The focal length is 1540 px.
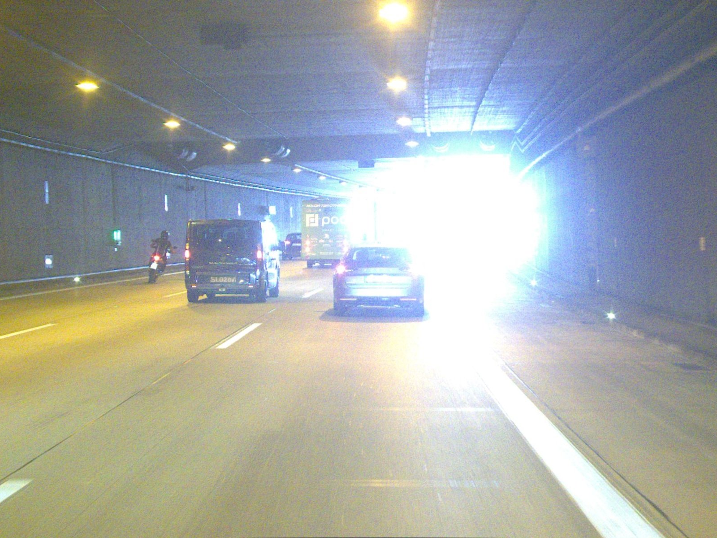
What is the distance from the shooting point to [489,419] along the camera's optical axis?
42.6ft

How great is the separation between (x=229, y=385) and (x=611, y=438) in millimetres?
5385

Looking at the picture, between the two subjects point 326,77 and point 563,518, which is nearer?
point 563,518

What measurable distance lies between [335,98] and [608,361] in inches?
873

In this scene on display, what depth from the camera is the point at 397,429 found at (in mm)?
12215

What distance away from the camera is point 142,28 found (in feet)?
83.3

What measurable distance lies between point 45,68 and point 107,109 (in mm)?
10100

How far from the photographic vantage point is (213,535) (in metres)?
7.90

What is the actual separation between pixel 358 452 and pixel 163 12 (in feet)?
45.8

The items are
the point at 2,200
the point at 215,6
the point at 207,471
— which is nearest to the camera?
the point at 207,471

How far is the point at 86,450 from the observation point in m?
11.1

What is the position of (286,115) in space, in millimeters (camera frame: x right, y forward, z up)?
(-2133, 45113, 4462)

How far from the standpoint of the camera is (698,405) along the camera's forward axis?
14.2 m

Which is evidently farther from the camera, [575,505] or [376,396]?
[376,396]

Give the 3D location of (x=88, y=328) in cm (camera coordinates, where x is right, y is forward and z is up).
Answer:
(-448, 2544, -98)

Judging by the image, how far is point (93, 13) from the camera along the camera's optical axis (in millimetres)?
23530

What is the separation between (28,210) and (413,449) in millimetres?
35409

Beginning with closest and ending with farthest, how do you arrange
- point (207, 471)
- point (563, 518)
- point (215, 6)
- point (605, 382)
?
1. point (563, 518)
2. point (207, 471)
3. point (605, 382)
4. point (215, 6)

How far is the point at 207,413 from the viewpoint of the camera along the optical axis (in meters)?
13.5

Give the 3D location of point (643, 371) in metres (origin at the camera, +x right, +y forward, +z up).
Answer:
(3.27, 17.61, -1.17)

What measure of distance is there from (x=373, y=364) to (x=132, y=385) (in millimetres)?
3798

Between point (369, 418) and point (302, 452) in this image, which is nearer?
point (302, 452)

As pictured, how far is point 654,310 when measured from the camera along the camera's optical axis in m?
28.6
